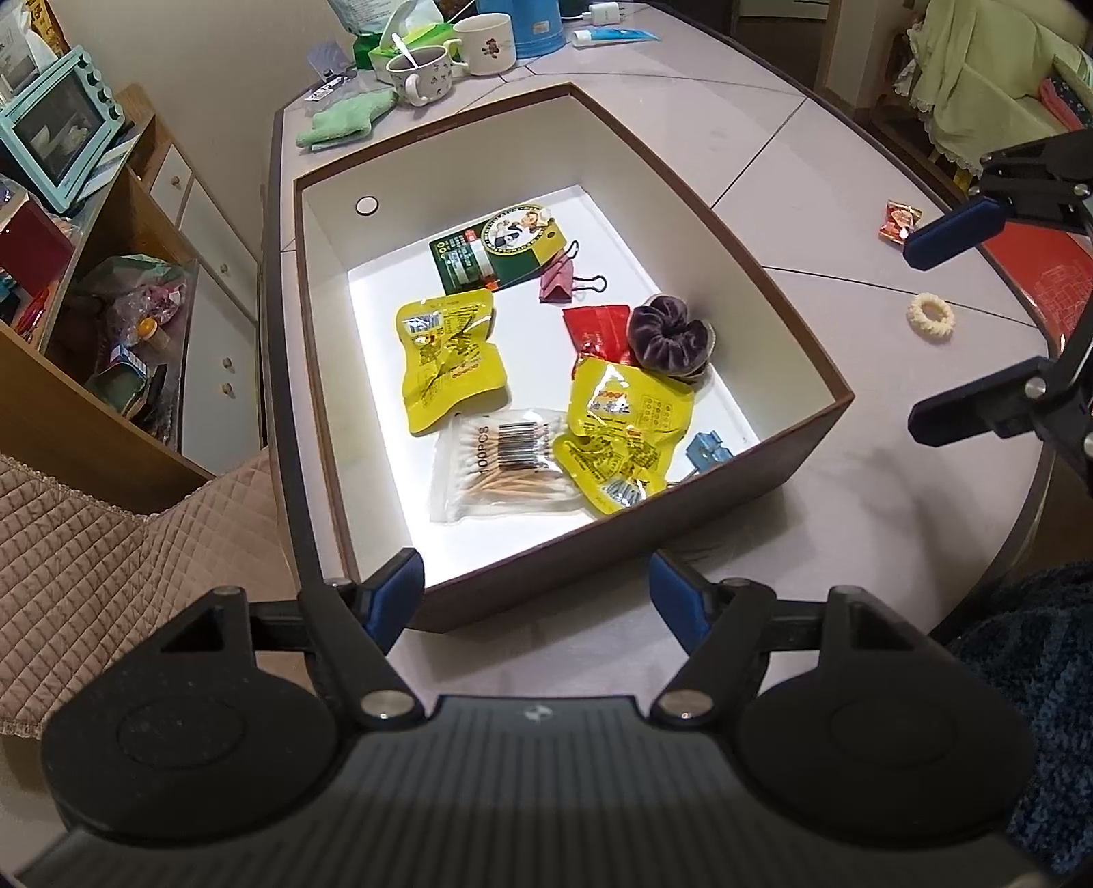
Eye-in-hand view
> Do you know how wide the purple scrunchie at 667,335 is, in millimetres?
It's about 60 mm across.
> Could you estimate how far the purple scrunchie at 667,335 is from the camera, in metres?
The depth is 0.336 m.
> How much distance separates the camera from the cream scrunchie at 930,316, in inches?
That's 13.8 in.
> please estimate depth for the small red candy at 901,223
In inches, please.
Maybe 15.2 in.
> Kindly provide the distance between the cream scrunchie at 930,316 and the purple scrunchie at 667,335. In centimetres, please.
Roughly 27.0 cm.
